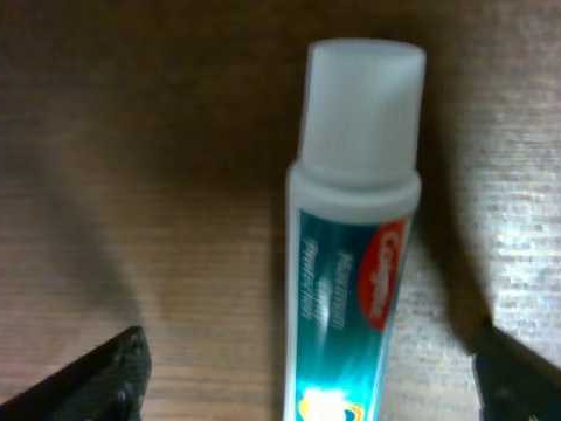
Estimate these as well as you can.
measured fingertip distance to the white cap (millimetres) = 69
